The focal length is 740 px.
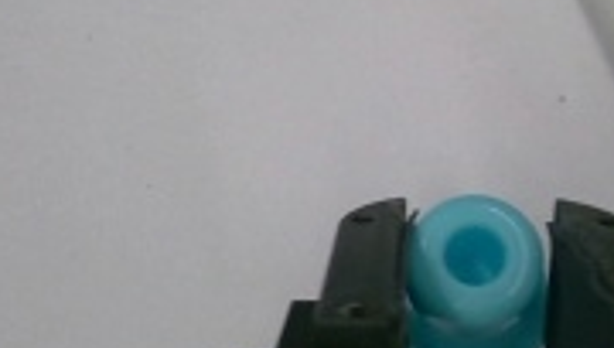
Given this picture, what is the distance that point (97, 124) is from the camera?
0.503ft

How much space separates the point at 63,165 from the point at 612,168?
0.105 meters

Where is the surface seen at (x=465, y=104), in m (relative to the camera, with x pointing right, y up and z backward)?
(0.031, 0.013, -0.141)

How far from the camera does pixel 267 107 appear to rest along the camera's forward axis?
5.85 inches

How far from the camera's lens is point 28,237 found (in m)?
0.146

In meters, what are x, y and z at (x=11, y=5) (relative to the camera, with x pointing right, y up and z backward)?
(-0.062, 0.036, -0.169)

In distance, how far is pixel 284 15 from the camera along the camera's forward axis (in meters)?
0.157

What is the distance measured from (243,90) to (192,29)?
19 millimetres

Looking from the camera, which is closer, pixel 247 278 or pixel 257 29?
pixel 247 278

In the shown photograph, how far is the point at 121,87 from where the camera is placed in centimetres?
15.6

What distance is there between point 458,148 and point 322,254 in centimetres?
3.2

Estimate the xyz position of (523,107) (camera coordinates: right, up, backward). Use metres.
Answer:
(0.042, 0.013, -0.139)

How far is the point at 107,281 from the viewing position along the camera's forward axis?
0.139 metres

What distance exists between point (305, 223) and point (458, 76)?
0.042 metres

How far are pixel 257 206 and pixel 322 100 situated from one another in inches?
0.97

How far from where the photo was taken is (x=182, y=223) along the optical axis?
0.464ft

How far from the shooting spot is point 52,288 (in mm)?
141

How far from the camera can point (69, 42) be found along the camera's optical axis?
16.3 cm
